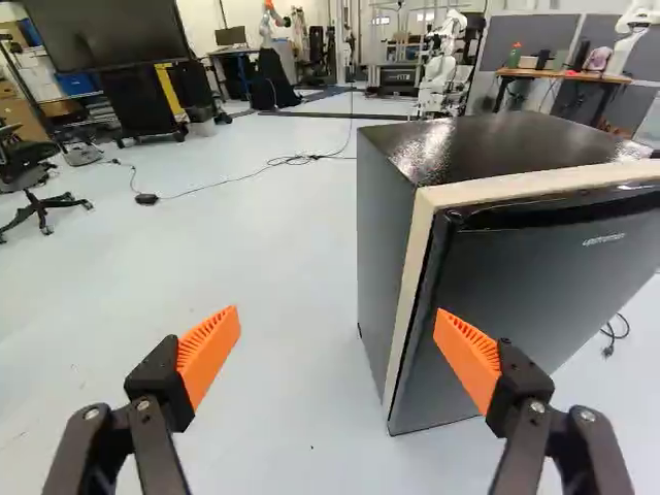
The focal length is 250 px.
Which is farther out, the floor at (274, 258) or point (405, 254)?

the floor at (274, 258)

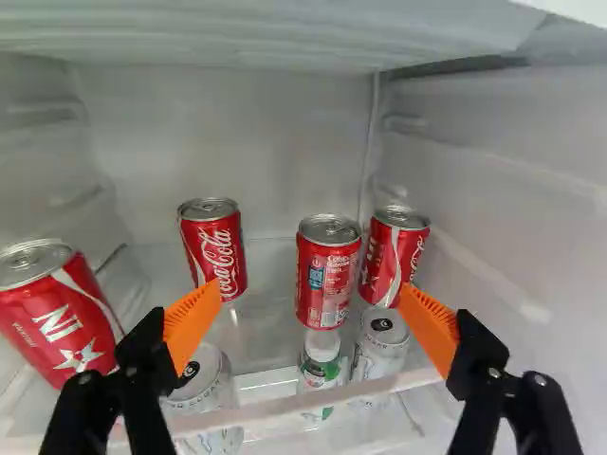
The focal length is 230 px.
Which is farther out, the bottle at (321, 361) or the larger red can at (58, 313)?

the bottle

